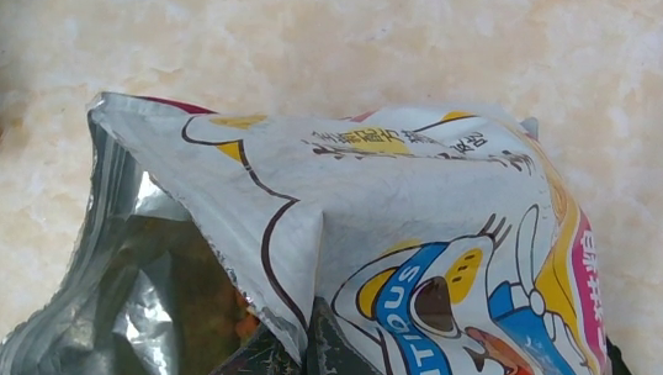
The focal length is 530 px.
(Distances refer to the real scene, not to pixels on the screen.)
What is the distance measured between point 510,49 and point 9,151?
415 mm

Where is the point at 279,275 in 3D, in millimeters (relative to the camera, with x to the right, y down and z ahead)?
(-12, 20, 118)

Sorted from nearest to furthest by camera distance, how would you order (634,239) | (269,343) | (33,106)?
(269,343), (634,239), (33,106)

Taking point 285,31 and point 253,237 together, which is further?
point 285,31

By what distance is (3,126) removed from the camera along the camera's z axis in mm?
433

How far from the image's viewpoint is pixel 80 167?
42.4 centimetres

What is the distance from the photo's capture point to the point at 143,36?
449 millimetres

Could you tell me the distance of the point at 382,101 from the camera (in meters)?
0.43

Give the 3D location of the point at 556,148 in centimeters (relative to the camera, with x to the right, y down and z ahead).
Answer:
(17.4, -2.9, 42.2)

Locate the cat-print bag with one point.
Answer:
(409,216)

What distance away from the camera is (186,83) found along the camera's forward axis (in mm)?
439

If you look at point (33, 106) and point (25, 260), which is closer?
point (25, 260)

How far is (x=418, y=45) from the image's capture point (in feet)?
1.46

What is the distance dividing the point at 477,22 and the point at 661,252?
22.8 centimetres

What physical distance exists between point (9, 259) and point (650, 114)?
0.52 m

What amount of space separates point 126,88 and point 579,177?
36.8 centimetres

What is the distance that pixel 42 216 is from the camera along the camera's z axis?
41.5 centimetres

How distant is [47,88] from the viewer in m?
0.44
